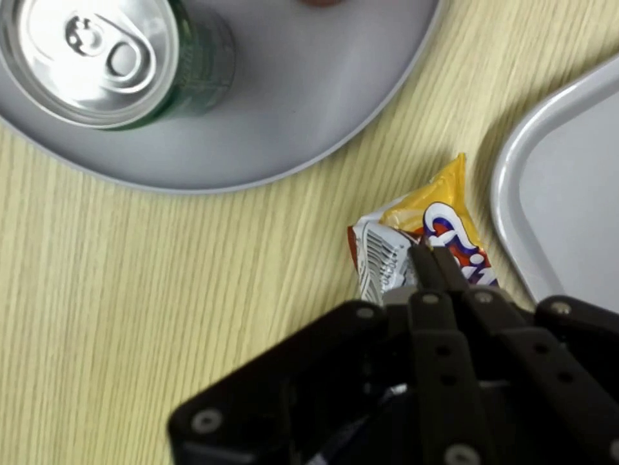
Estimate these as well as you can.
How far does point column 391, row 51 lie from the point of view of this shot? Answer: 24.2 cm from the camera.
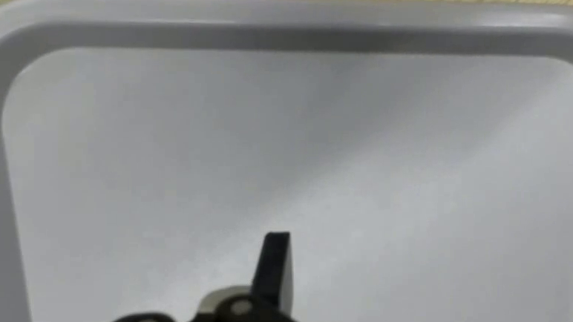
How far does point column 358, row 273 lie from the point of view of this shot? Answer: 25.9 cm from the camera.
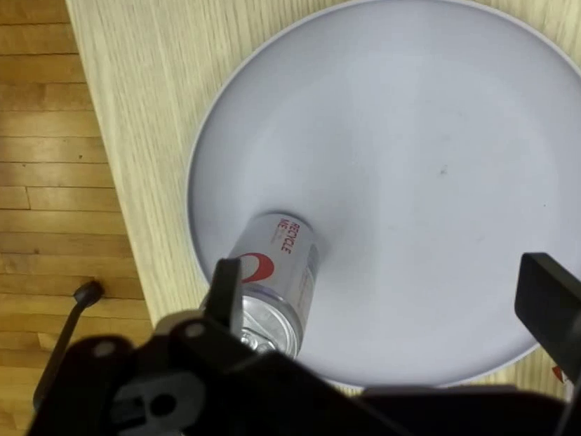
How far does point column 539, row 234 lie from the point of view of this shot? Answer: 32.7 cm from the camera.
